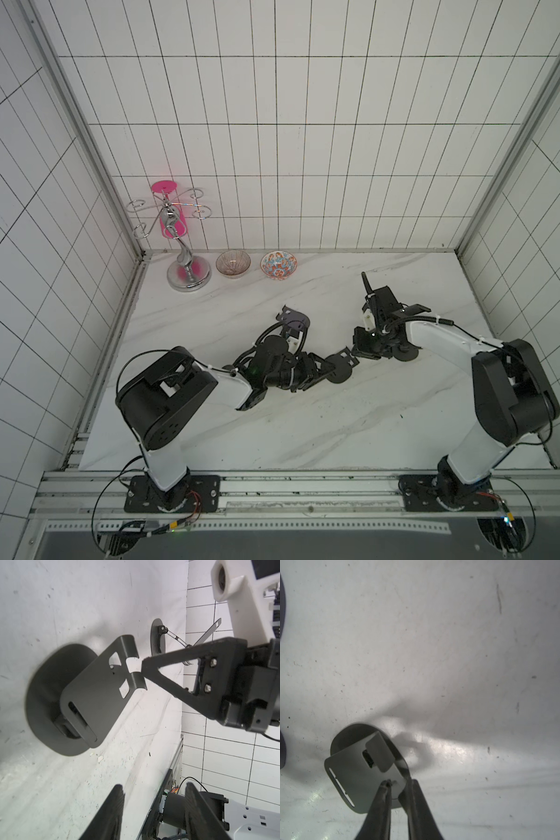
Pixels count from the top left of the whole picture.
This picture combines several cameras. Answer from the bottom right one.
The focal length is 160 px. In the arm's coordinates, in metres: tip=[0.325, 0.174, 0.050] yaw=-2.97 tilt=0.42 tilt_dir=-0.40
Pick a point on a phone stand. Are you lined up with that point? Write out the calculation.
Phone stand: pixel (355, 773)
Spot straight below the gripper: (414, 755)
Error right in the picture ≈ -0.043 m
Error up in the picture ≈ -0.013 m
Picture right, in the arm's axes = (cos(yaw), sin(yaw)) = (cos(-2.97), sin(-2.97)) = (-0.985, -0.171)
Picture up, in the arm's axes = (-sin(yaw), cos(yaw)) = (0.171, -0.985)
Move = error right × picture right + error up × picture up = -0.043 × (-0.985, -0.171) + (-0.013) × (0.171, -0.985) = (0.040, 0.020) m
Goal = tip + move = (0.325, 0.174) + (0.040, 0.020) = (0.365, 0.194) m
Length of the move = √(0.040² + 0.020²) = 0.045 m
Lined up (within 0.02 m)? 0.045 ≥ 0.02, so no
